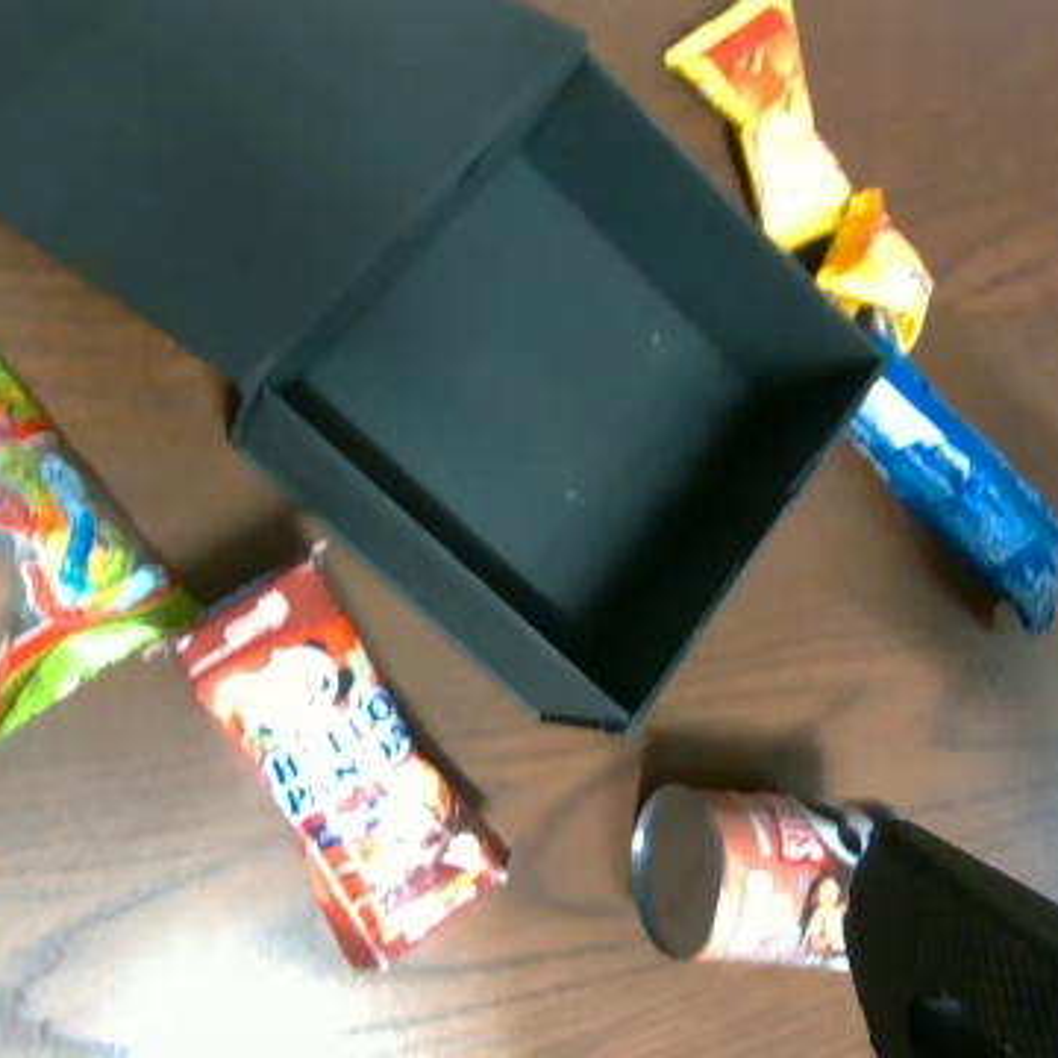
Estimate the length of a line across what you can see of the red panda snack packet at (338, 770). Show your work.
Physical size ≈ 14.0 cm
Endpoints: (230, 602), (437, 923)
Apparent size = √((437 - 230)² + (923 - 602)²) = 382 px
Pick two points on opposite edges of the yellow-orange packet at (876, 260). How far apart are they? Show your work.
Physical size ≈ 5.5 cm
Endpoints: (835, 234), (931, 296)
Apparent size = √((931 - 835)² + (296 - 234)²) = 114 px
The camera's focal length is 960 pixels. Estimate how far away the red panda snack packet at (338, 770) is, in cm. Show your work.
Depth = focal length × physical size / apparent size = 960 × 14.0 / 382 = 35.2 cm
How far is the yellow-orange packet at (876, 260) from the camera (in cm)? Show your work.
Depth = focal length × physical size / apparent size = 960 × 5.5 / 114 = 46.3 cm
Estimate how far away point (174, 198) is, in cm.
36.5
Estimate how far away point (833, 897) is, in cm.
37.3
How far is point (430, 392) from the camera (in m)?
0.421
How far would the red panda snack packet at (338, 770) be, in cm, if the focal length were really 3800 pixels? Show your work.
Depth = focal length × physical size / apparent size = 3800 × 14.0 / 382 = 139.3 cm
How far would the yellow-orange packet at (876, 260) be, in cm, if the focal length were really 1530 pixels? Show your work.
Depth = focal length × physical size / apparent size = 1530 × 5.5 / 114 = 73.8 cm
